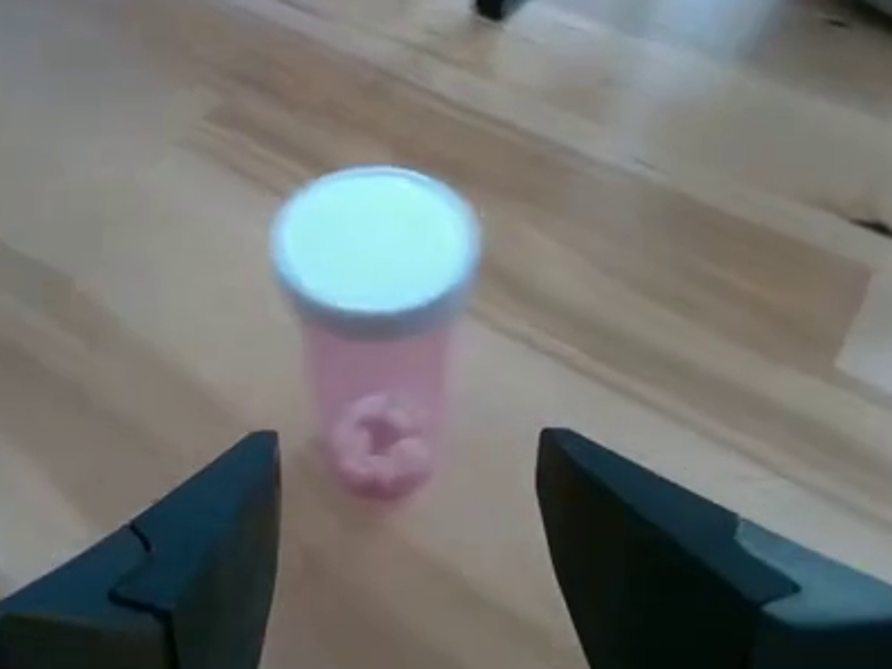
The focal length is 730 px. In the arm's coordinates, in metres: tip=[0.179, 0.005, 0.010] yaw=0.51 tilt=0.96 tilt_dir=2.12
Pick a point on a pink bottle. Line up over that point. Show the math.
Pink bottle: at (374, 229)
Going straight down, the gripper lands at: (416, 535)
Error right in the picture ≈ -0.006 m
Error up in the picture ≈ 0.017 m
Picture right, in the arm's axes = (cos(yaw), sin(yaw)) = (cos(0.51), sin(0.51)) = (0.873, 0.488)
Picture up, in the arm's axes = (-sin(yaw), cos(yaw)) = (-0.488, 0.873)
Move = error right × picture right + error up × picture up = -0.006 × (0.873, 0.488) + 0.017 × (-0.488, 0.873) = (-0.014, 0.012) m
Target = tip + move = (0.179, 0.005) + (-0.014, 0.012) = (0.165, 0.017) m
Distance to move = √((-0.014)² + 0.012²) = 0.018 m
Already lined up (within 0.02 m)? 0.018 < 0.02, so yes
